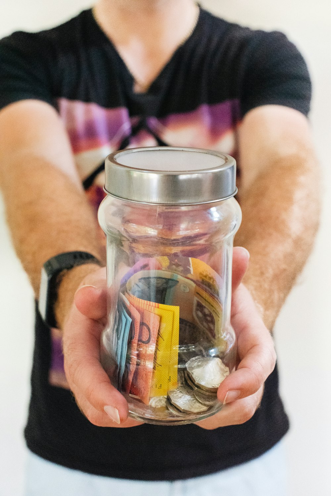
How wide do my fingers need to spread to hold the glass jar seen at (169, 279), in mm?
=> Approximately 88mm
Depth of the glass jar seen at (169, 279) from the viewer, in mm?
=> Approximately 448mm
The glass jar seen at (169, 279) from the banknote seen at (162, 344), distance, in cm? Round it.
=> Approximately 5cm
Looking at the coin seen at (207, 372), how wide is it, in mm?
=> Approximately 29mm
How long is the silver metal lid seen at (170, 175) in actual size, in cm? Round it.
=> Approximately 9cm
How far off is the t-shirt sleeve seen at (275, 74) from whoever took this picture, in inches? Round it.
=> Approximately 32in
